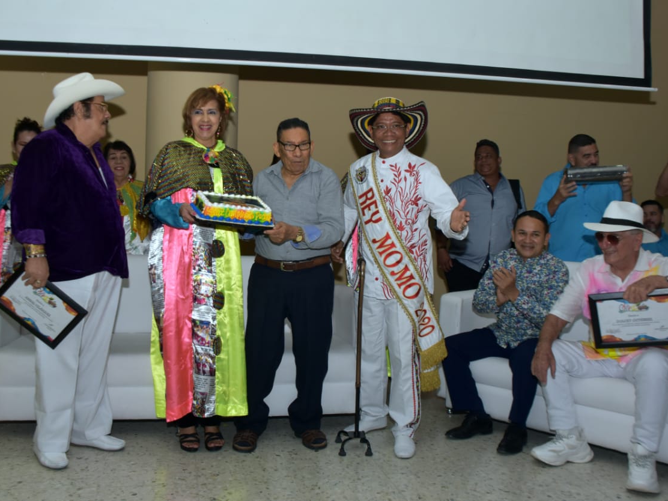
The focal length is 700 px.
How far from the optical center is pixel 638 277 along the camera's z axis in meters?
3.02

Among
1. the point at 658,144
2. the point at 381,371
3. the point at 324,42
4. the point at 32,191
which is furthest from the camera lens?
the point at 658,144

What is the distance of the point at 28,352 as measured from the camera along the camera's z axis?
3.17 meters

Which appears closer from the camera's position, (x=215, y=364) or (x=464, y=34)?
(x=215, y=364)

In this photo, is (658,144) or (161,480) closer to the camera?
(161,480)

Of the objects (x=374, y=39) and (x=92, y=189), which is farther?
(x=374, y=39)

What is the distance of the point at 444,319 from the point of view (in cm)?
376

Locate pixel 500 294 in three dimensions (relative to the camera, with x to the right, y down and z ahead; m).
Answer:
(0.78, 0.20, 3.29)

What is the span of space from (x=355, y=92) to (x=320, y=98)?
0.91 feet

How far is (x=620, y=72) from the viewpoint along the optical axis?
433 cm

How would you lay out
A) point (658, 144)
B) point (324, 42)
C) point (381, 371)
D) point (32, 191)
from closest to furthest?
1. point (32, 191)
2. point (381, 371)
3. point (324, 42)
4. point (658, 144)

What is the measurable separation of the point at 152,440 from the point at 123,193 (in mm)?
1692

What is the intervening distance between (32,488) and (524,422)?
6.84 feet

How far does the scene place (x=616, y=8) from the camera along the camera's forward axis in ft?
14.3

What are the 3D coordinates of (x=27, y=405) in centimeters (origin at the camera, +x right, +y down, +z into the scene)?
(-138, 69, 315)

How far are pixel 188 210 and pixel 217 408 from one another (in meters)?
0.90

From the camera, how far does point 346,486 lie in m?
2.73

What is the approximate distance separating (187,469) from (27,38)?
2293 mm

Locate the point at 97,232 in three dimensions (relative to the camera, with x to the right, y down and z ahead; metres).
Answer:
(-0.98, -0.08, 2.89)

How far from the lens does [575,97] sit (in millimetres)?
5803

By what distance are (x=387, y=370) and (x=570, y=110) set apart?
3472 millimetres

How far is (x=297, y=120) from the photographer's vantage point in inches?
123

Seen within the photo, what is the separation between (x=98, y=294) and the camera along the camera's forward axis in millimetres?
2950
